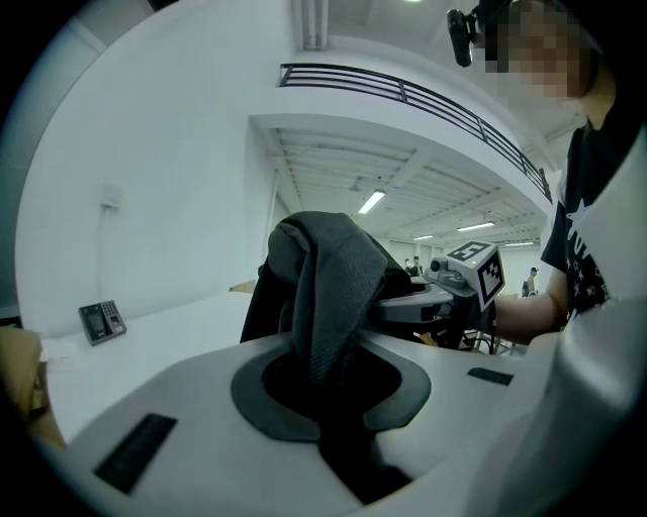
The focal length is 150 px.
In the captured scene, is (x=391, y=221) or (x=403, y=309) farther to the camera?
(x=391, y=221)

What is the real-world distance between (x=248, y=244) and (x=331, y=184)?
2.22 m

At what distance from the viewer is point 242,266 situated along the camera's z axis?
63.41 inches

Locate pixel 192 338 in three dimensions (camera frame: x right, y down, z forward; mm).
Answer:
(-485, 300, 415)

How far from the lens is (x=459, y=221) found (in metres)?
3.79

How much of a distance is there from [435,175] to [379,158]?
3.514ft

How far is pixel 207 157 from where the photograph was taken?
78.6cm

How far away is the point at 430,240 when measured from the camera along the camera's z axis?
17.744 feet

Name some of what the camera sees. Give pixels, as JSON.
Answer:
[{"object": "dark grey strap", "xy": [330, 293]}]

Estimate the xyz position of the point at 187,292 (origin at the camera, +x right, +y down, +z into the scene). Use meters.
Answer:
(-0.873, 0.224, 0.765)

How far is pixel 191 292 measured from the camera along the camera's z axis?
804 mm

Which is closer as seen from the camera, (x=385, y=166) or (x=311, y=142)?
(x=311, y=142)

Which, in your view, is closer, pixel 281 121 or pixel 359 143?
pixel 281 121

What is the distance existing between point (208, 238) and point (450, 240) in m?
7.07

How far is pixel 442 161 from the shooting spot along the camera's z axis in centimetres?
169.1

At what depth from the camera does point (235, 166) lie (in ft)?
3.75

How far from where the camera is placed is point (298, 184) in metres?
3.18

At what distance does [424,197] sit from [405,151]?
1684mm
